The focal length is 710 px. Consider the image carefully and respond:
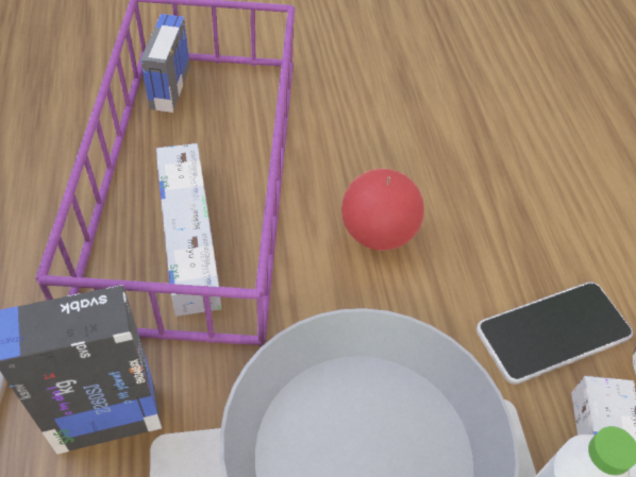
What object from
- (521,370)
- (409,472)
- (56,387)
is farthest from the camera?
(521,370)

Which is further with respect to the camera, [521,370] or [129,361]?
[521,370]

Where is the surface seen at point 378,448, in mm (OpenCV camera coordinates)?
(51, 180, 611)

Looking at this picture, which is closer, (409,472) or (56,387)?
(56,387)

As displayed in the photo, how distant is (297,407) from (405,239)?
0.197 m

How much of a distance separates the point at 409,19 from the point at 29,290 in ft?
1.996

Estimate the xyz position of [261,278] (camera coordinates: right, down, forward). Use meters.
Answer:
(-0.048, 0.034, 0.604)

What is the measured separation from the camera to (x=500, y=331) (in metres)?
0.681

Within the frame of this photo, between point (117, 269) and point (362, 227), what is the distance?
247 mm

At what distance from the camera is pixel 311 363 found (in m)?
0.652

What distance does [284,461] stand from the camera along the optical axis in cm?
60.0

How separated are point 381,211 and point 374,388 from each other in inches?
6.53

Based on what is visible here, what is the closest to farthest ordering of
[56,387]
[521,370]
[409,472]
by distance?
[56,387], [409,472], [521,370]

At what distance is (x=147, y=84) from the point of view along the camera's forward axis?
2.673ft

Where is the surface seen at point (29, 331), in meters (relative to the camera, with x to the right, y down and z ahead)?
(-0.193, 0.062, 0.476)

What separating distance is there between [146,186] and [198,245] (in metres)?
0.133

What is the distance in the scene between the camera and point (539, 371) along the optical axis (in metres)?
0.659

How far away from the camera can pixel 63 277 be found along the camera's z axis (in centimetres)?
59.5

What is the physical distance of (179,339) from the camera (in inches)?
26.06

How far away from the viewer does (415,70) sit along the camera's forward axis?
914 mm

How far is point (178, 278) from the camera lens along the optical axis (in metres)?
0.661

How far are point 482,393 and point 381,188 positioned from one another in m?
0.213
